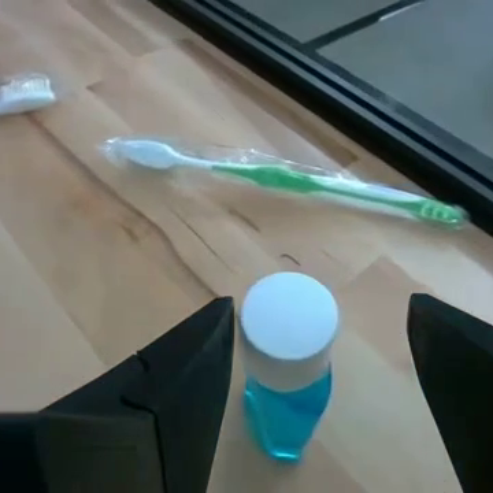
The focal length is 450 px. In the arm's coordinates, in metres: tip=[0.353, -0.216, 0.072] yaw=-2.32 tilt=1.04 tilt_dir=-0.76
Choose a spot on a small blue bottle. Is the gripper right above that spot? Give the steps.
Small blue bottle: pixel (288, 362)
Where the gripper would land: (330, 320)
Offset right in the picture ≈ -0.010 m
Offset up in the picture ≈ -0.014 m
Picture right, in the arm's axes = (cos(yaw), sin(yaw)) = (cos(-2.32), sin(-2.32)) = (-0.681, -0.732)
Picture up, in the arm's axes = (-sin(yaw), cos(yaw)) = (0.732, -0.681)
Move = offset right · picture right + offset up · picture up = -0.010 · (-0.681, -0.732) + (-0.014) · (0.732, -0.681) = (-0.003, 0.017) m
New position = tip + move = (0.353, -0.216) + (-0.003, 0.017) = (0.350, -0.199) m
Length of the move = √((-0.003)² + 0.017²) = 0.017 m
Lined up (within 0.02 m)? 0.017 < 0.02, so yes
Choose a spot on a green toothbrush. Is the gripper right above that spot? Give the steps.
Green toothbrush: pixel (291, 175)
Where the gripper would land: (330, 320)
Offset right in the picture ≈ -0.007 m
Offset up in the picture ≈ 0.122 m
Picture right, in the arm's axes = (cos(yaw), sin(yaw)) = (cos(-2.32), sin(-2.32)) = (-0.681, -0.732)
Picture up, in the arm's axes = (-sin(yaw), cos(yaw)) = (0.732, -0.681)
Move = offset right · picture right + offset up · picture up = -0.007 · (-0.681, -0.732) + 0.122 · (0.732, -0.681) = (0.094, -0.078) m
New position = tip + move = (0.353, -0.216) + (0.094, -0.078) = (0.447, -0.294) m
Length of the move = √(0.094² + (-0.078)²) = 0.122 m
Lined up (within 0.02 m)? 0.122 ≥ 0.02, so no
